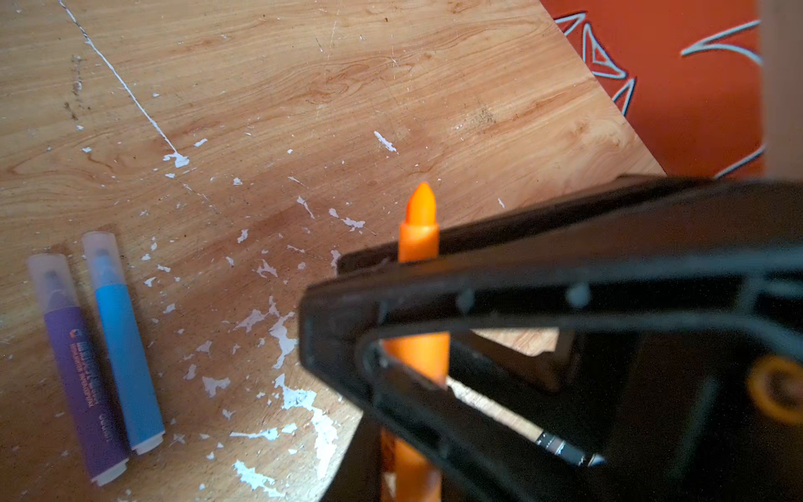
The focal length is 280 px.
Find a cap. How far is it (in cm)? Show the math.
Location: (101, 252)
Edges: (96, 231), (109, 284)
Apparent size = sqrt((109 - 96)**2 + (284 - 231)**2) = 55 px
Real size ~ 3.6 cm
Depth = focal length * real size / apparent size = 280 * 3.6 / 55 = 18.3 cm
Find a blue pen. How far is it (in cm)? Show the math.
Location: (124, 342)
Edges: (97, 232), (150, 449)
Apparent size = sqrt((150 - 97)**2 + (449 - 232)**2) = 223 px
Real size ~ 13.5 cm
Depth = focal length * real size / apparent size = 280 * 13.5 / 223 = 17.0 cm
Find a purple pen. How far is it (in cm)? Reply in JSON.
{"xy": [104, 448], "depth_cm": 16.1}
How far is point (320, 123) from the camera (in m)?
0.273
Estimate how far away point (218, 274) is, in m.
0.211
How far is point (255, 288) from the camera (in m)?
0.216
